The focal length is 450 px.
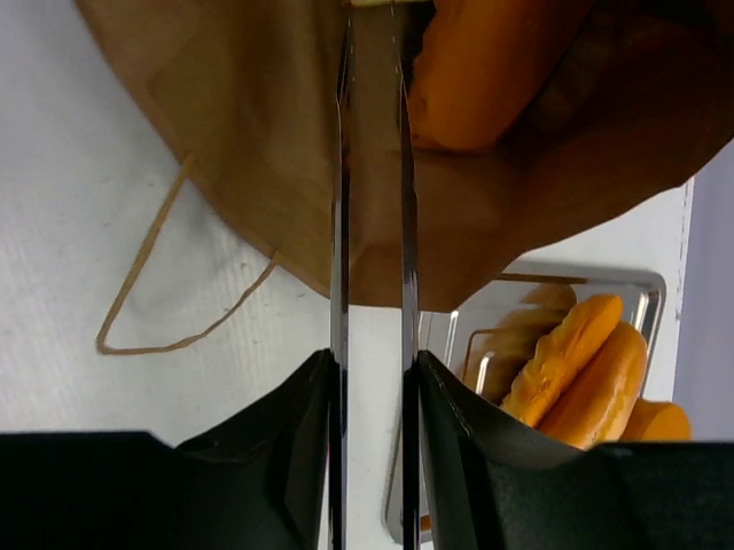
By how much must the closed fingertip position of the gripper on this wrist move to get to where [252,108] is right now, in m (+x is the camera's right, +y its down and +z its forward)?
(-0.062, -0.107, 0.080)

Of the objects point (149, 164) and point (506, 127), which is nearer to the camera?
point (149, 164)

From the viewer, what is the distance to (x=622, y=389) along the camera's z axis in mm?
402

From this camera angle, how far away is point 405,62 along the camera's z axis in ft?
0.897

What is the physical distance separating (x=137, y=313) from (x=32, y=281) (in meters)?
0.052

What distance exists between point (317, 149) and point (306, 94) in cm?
3.1

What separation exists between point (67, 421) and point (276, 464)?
248 millimetres

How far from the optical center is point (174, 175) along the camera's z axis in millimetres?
253

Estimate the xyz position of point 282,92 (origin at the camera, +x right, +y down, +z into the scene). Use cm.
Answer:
(-5.1, -10.3, 24.3)

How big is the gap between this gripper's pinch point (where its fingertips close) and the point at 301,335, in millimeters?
170

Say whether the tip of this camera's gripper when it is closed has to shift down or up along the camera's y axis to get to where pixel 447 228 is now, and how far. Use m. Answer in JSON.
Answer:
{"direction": "up", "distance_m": 0.051}

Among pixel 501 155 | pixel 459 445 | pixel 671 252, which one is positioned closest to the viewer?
pixel 459 445

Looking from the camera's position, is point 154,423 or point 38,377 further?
point 154,423

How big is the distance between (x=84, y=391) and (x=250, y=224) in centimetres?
13.5

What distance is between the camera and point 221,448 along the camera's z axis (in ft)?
0.225

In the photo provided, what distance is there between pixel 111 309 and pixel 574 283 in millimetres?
393

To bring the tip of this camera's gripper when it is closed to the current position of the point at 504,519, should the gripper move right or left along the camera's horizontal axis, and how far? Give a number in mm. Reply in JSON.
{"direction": "right", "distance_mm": 17}

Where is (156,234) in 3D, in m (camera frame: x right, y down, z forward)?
(-0.124, -0.027, 0.254)

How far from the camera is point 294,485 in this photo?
7.8 cm

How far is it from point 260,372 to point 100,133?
0.553 ft

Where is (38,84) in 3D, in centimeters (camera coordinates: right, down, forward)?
(-16.3, -9.6, 21.5)

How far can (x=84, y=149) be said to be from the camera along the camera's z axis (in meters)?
0.229

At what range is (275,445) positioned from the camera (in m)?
0.072

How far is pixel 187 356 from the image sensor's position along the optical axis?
27.6 cm

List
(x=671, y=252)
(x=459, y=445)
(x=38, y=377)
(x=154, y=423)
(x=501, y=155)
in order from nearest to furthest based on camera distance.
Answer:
(x=459, y=445)
(x=38, y=377)
(x=154, y=423)
(x=501, y=155)
(x=671, y=252)

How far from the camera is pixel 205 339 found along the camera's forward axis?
0.918 feet
